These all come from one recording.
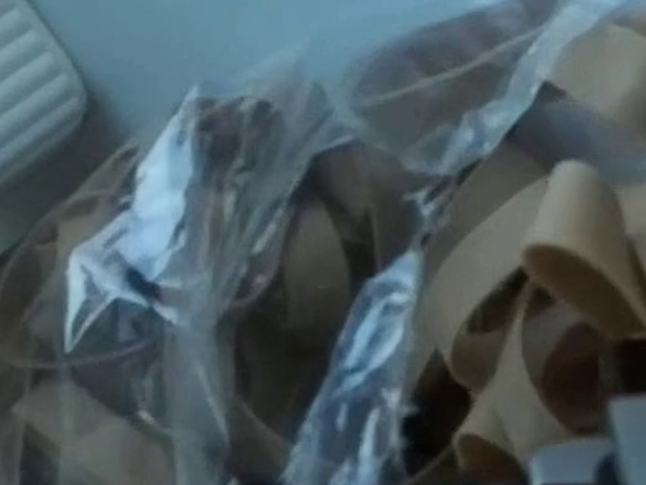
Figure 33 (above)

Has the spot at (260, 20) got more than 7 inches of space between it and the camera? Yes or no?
yes
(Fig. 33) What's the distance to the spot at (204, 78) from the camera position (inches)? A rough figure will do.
11 inches
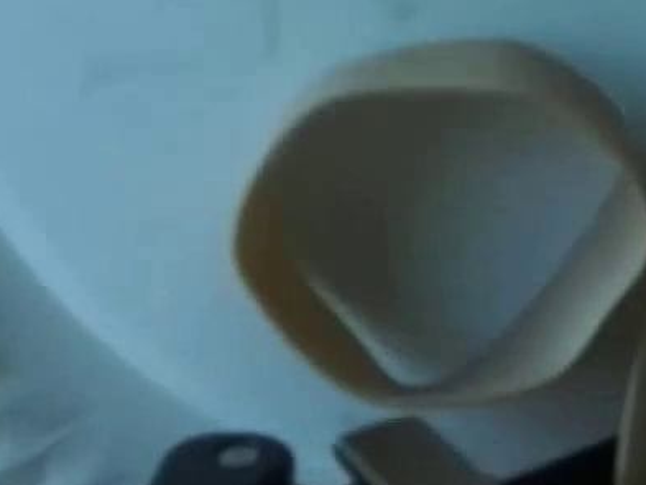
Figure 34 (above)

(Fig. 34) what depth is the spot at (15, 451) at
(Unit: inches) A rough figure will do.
6 inches
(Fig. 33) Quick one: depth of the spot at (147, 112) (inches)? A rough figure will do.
12 inches
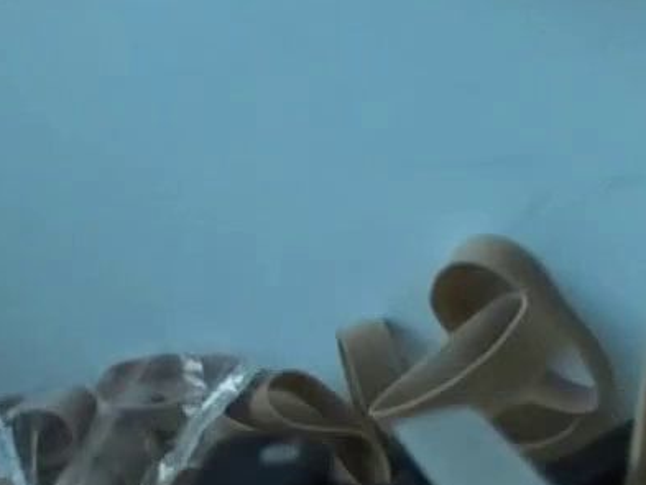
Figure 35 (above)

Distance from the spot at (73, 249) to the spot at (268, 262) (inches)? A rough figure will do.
3 inches
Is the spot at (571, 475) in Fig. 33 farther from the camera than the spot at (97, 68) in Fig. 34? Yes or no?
no
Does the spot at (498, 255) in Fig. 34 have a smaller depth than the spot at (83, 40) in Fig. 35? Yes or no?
yes
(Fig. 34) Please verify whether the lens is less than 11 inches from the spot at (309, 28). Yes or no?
yes
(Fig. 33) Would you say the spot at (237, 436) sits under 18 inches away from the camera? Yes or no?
yes
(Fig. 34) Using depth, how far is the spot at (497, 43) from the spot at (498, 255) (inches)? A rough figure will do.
1 inch
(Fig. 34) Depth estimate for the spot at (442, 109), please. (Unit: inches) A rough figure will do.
6 inches
